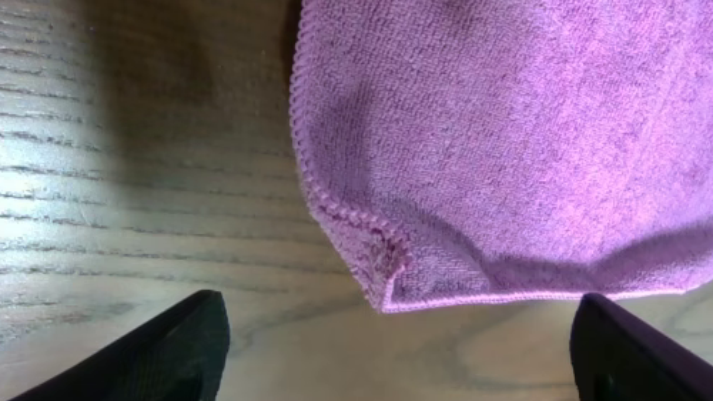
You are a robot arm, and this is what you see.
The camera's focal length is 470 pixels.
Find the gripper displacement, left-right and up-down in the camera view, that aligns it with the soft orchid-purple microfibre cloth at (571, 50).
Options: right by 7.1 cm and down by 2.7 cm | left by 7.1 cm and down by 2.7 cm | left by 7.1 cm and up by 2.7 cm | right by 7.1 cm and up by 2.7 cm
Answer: right by 7.1 cm and up by 2.7 cm
